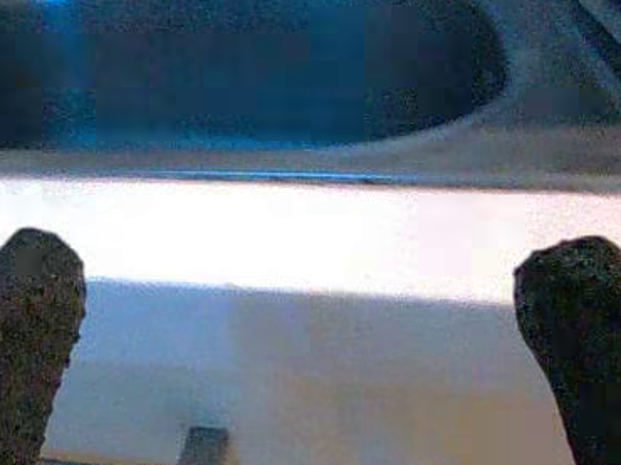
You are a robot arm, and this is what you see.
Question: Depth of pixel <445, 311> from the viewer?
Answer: around 19.2cm

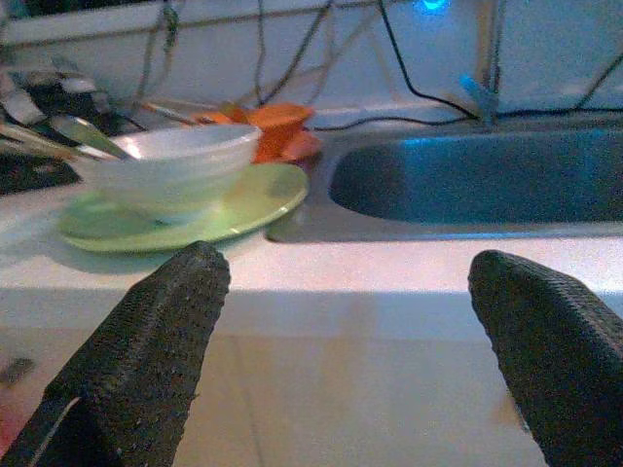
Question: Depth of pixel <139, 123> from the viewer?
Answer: around 75.1cm

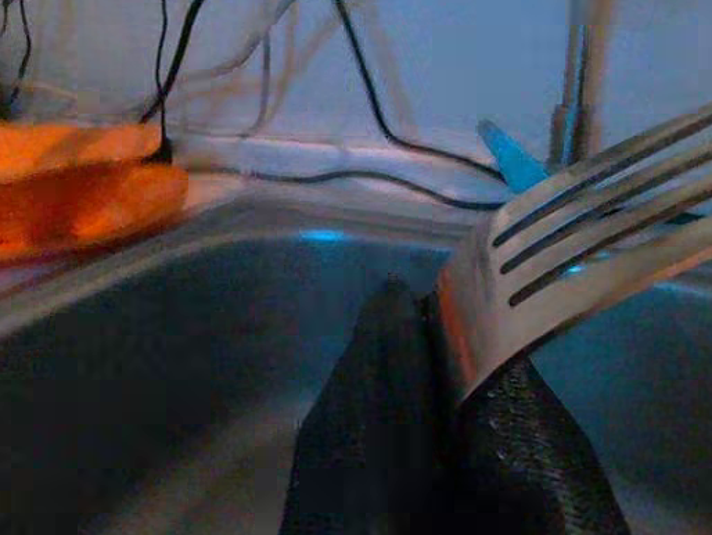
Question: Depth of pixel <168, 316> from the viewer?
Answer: around 37.8cm

